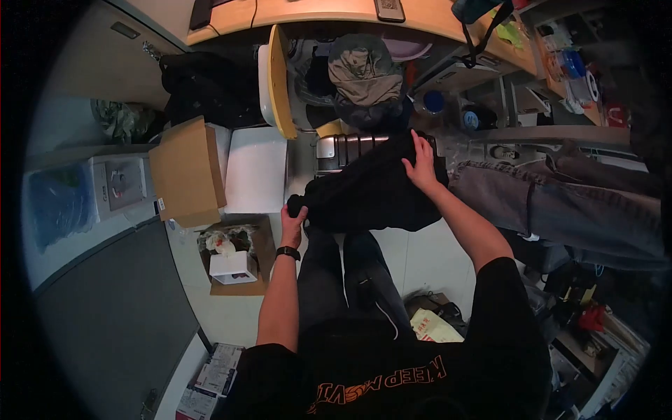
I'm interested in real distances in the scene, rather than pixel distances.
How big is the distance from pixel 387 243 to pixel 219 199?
3.547 feet

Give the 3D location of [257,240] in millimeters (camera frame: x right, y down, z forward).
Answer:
(-482, 166, 1025)

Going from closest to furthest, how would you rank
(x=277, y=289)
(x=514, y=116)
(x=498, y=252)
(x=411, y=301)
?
(x=498, y=252)
(x=277, y=289)
(x=514, y=116)
(x=411, y=301)

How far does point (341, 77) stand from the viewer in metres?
0.579

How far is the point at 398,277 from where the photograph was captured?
1473mm

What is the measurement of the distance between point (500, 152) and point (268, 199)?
1574 mm

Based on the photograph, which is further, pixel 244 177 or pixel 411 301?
pixel 411 301

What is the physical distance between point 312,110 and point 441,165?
0.530 meters

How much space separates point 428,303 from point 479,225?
1.283 metres

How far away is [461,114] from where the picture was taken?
110.9 cm

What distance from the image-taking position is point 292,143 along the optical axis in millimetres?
1206

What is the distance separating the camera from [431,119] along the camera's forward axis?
3.555ft

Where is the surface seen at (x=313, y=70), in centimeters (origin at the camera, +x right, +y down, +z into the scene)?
(-13.8, -50.3, 66.2)

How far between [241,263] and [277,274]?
2.120 feet

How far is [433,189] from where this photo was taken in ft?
1.615

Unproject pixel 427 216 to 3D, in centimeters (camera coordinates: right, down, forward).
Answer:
(26.0, 2.7, 70.7)

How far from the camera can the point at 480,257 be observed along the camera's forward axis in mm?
332

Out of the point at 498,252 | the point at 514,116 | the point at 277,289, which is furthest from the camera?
the point at 514,116

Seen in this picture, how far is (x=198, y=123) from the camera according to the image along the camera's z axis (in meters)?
0.623

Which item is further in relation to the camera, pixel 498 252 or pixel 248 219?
pixel 248 219

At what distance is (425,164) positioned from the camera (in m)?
0.547

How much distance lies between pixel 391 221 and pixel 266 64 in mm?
612
